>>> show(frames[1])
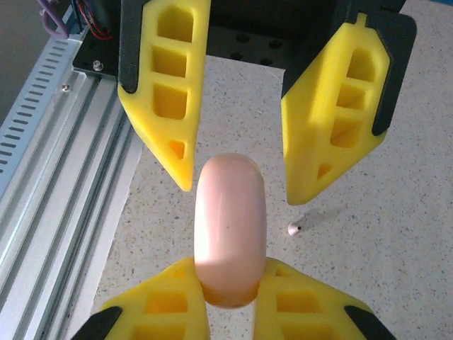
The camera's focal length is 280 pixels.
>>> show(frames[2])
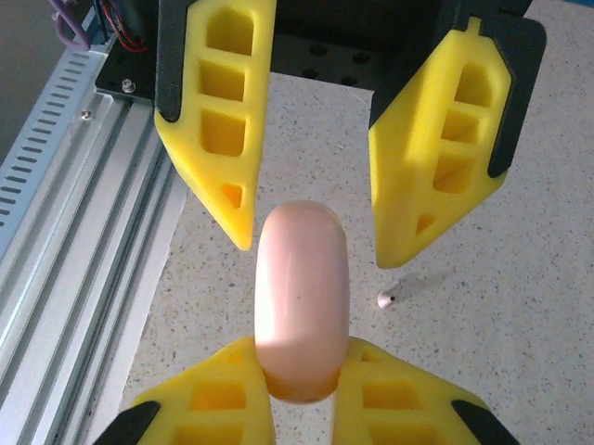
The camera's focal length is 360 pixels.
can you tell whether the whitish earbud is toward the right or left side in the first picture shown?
right
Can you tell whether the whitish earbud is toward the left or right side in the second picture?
right
